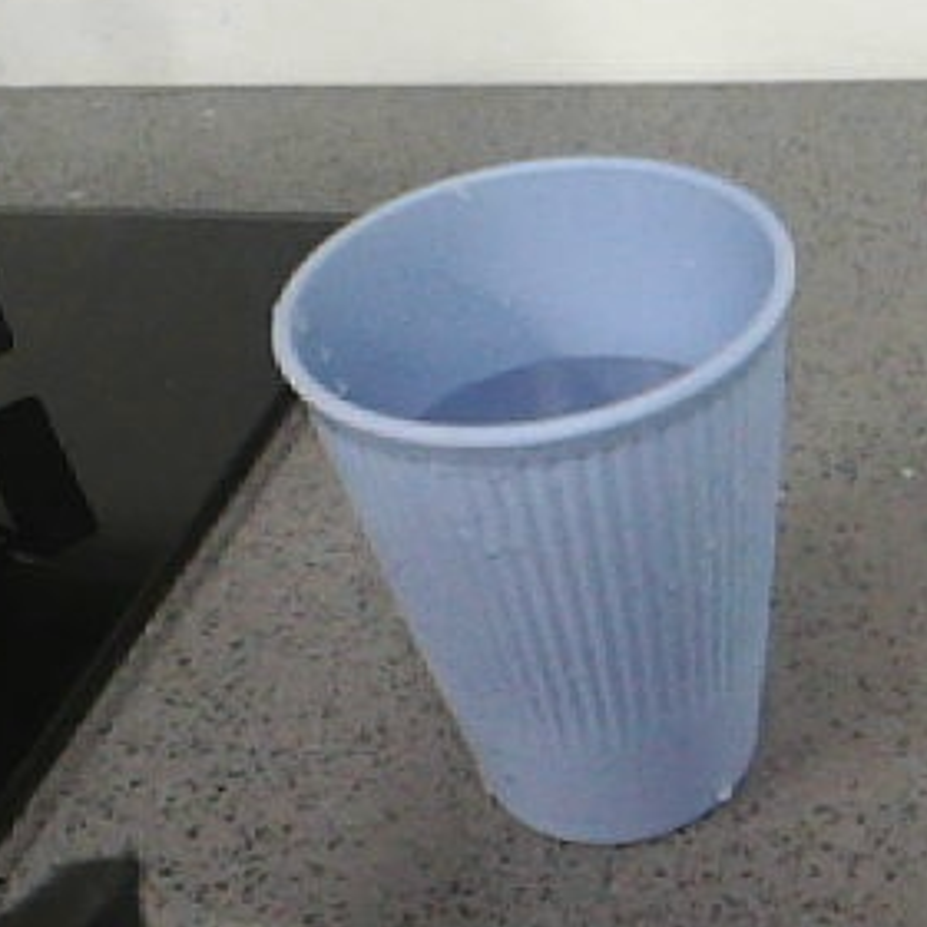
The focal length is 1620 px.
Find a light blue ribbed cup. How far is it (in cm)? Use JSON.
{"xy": [557, 514], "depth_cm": 23.4}
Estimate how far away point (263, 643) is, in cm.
35.6
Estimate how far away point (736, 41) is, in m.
0.539
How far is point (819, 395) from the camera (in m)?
0.404
